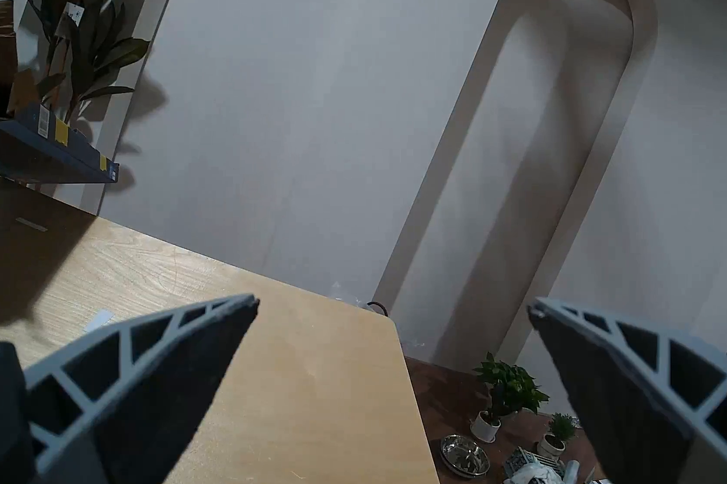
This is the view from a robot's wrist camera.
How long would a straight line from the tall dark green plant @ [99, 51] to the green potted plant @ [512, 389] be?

2.165m.

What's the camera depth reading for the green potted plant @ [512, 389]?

1.782m.

